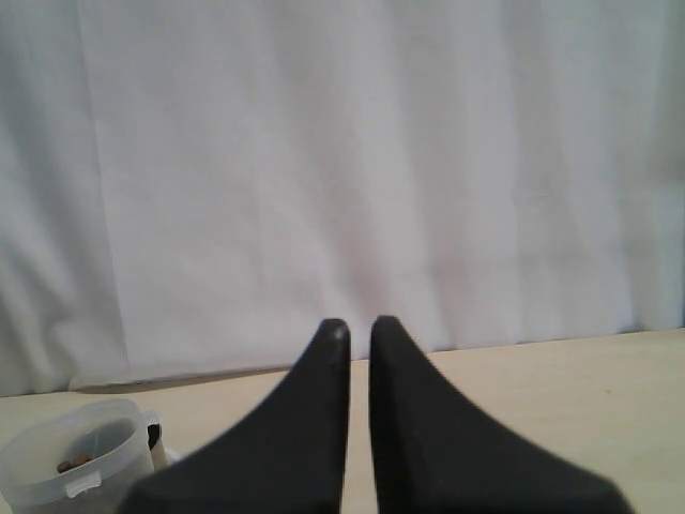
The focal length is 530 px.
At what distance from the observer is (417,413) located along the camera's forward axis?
2.97 inches

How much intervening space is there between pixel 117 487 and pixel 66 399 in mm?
504

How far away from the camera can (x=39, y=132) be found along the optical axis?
65.9 centimetres

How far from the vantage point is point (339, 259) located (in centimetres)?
68.9

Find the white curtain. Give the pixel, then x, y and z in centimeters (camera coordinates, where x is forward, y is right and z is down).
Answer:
(343, 161), at (65.6, 0.2, -9.3)

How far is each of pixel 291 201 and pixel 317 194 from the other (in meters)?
0.034

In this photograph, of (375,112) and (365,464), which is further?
(375,112)

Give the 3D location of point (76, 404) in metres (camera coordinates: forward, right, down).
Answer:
(0.707, -0.352, 0.224)

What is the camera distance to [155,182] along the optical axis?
2.199 ft

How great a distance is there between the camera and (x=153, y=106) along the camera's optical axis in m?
0.645

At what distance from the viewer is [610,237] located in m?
0.671

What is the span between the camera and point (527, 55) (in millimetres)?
617

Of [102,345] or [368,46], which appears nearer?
[368,46]

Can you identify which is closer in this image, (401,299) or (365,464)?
(365,464)

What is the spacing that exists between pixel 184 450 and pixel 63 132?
40.8 centimetres

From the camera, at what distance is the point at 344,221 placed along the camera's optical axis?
0.676 metres

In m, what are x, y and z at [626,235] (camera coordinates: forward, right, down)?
(0.670, 0.358, -0.001)

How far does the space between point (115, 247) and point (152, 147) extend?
14.4 centimetres
